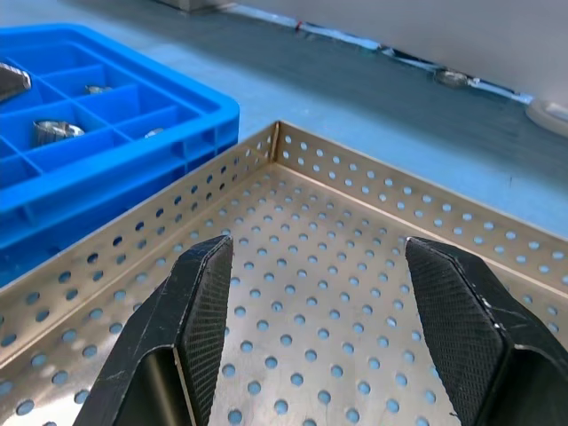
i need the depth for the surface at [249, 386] It's 15.7 cm away.
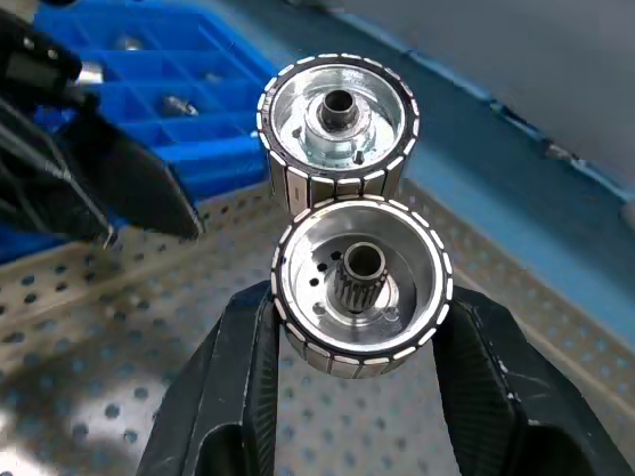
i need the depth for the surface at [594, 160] It's 62.5 cm away.
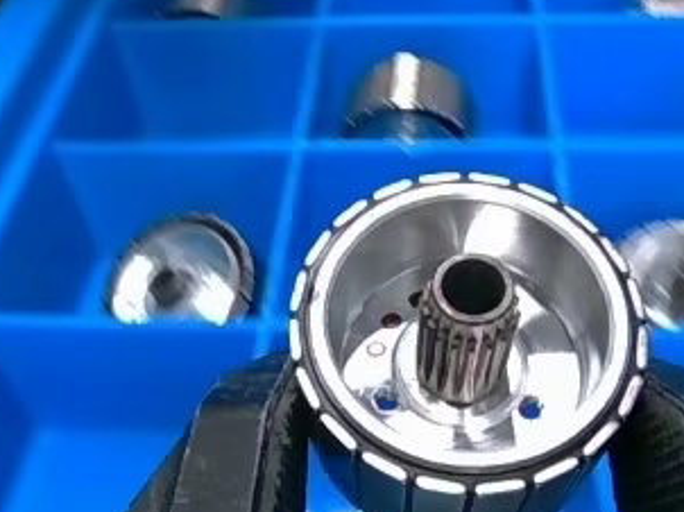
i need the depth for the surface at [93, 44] It's 19.8 cm away.
